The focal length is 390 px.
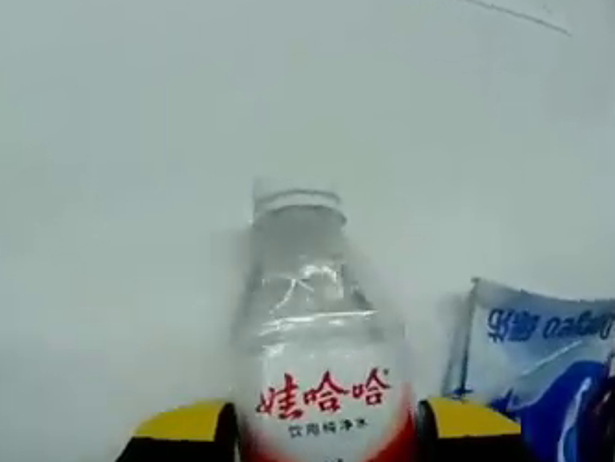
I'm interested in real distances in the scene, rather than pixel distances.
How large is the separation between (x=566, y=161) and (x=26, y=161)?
0.344m

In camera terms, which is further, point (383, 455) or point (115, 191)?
point (115, 191)

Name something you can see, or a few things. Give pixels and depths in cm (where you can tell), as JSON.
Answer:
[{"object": "big white round table", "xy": [183, 52], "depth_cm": 20.5}, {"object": "clear water bottle", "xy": [318, 394]}, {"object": "blue-and-white packet", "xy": [538, 353], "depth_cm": 15.1}]

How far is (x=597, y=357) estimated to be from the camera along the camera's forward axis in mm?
121

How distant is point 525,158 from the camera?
22.9 cm

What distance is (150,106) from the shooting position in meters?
0.186

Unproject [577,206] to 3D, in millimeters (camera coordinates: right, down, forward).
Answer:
(186, -18, 224)

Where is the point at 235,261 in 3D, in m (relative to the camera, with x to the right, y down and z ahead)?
(-0.030, 0.013, 0.163)

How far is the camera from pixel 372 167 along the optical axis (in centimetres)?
19.7

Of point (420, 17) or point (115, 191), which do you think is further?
point (420, 17)

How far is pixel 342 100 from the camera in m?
0.212

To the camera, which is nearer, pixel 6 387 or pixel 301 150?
pixel 6 387

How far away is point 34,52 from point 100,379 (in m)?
0.204

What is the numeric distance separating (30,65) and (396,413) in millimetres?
263

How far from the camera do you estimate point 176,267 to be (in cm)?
15.6

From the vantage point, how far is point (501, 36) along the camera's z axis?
0.295 m

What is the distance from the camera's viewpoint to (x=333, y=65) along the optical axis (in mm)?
224

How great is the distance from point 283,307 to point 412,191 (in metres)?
0.118
